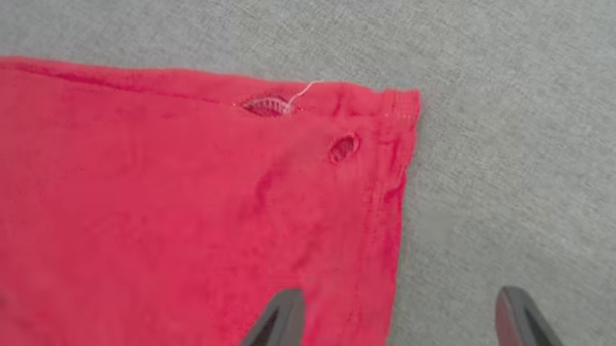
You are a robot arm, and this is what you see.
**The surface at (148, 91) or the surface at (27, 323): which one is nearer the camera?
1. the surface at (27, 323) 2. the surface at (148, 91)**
1.

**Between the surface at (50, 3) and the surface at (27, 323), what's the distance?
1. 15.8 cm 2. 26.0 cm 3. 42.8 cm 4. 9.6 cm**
1.

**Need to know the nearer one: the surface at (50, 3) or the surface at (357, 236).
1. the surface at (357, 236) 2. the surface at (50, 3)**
1.

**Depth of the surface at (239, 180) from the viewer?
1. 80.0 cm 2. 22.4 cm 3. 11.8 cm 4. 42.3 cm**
2.

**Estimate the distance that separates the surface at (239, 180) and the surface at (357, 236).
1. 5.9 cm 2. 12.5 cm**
1.

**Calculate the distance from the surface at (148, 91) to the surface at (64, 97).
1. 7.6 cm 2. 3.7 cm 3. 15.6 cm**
2.

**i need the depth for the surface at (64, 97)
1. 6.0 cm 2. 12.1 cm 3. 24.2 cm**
3.

